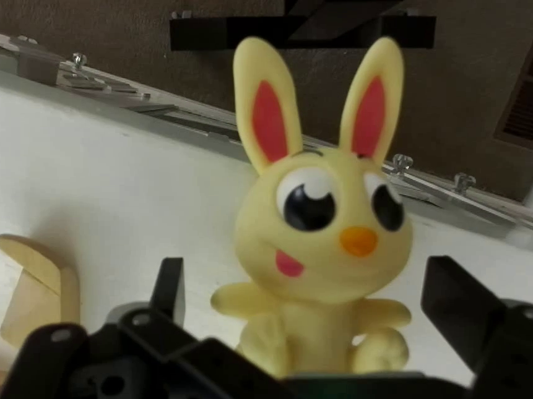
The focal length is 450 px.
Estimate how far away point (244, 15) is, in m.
1.09
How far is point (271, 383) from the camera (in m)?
0.09
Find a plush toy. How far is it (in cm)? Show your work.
Position in the image: (323, 248)
Edges: (242, 205), (404, 210)
Apparent size = √((404 - 242)² + (210 - 205)²) = 162 px
Physical size ≈ 4.8 cm
Distance from the camera = focal length · physical size / apparent size = 450 · 4.8 / 162 = 13.3 cm
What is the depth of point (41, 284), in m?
0.16
